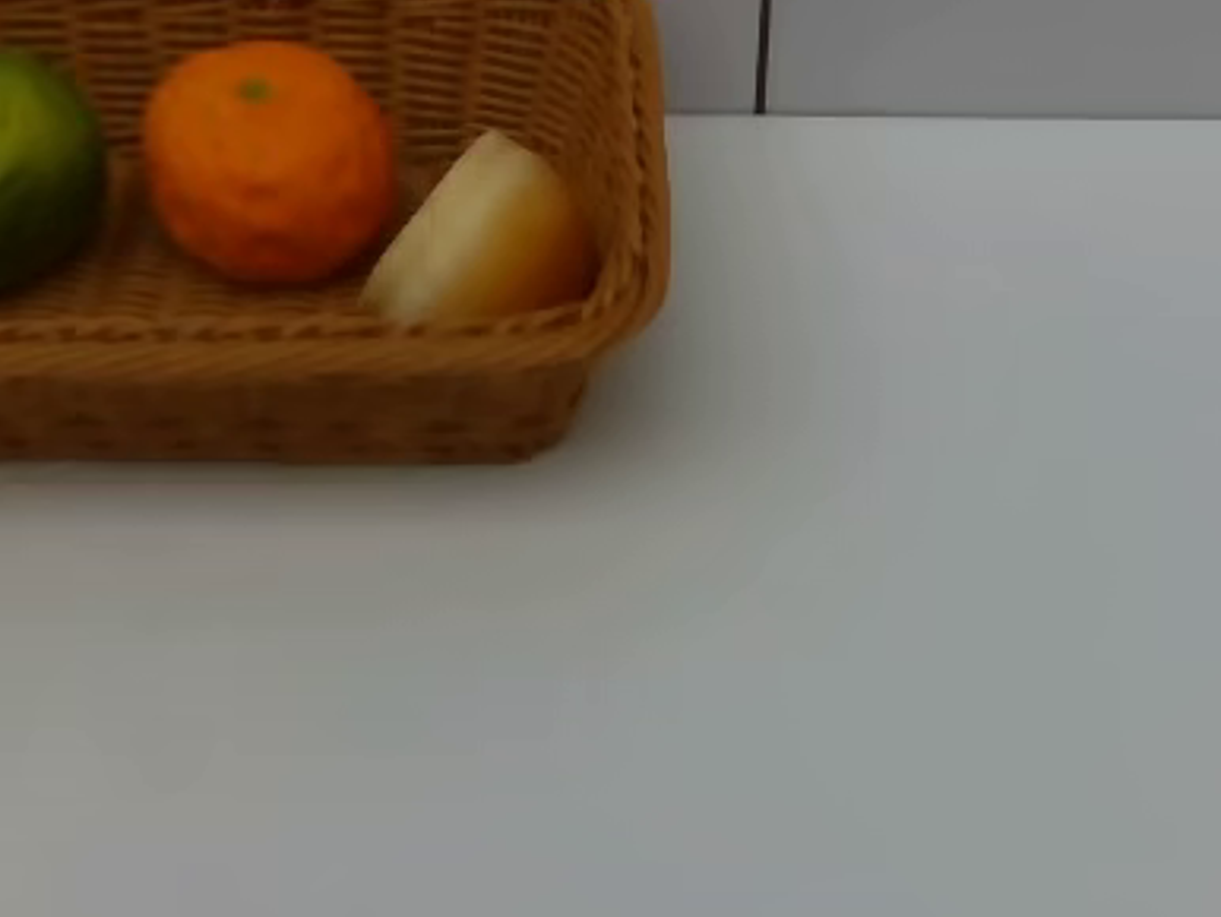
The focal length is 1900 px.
To tow the tan basket at column 131, row 355 further from the centre of the photo, which side of it should the rope be tied to, left or right? -> left
If the orange at column 264, row 143 were pushed directly away from the centre of the photo, which way would it move in the image, right or left? -> left
